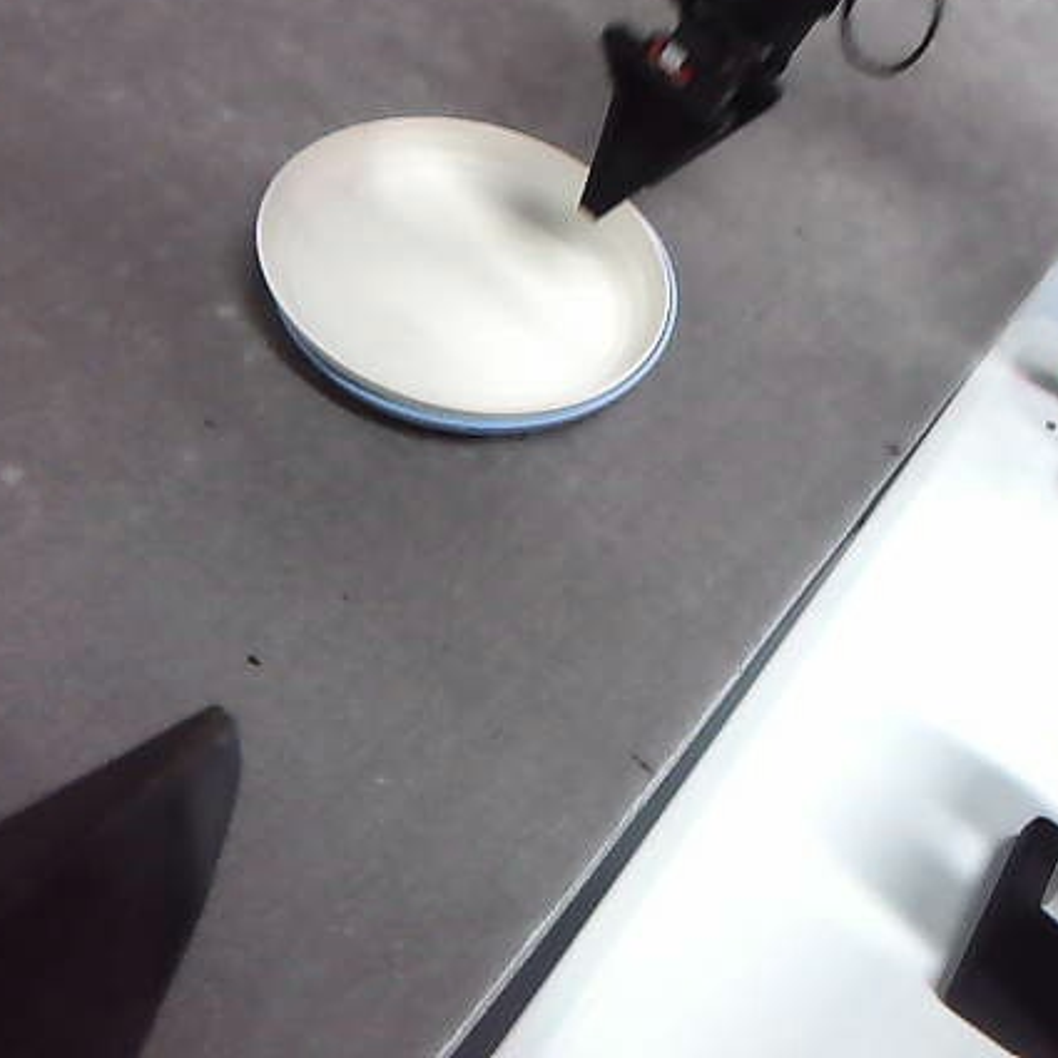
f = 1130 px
### How far from the camera would you say the white plate is, in centimetres? Format: JSON
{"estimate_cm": 59.0}

### width of the white plate, in centimetres? Format: JSON
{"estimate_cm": 20.4}

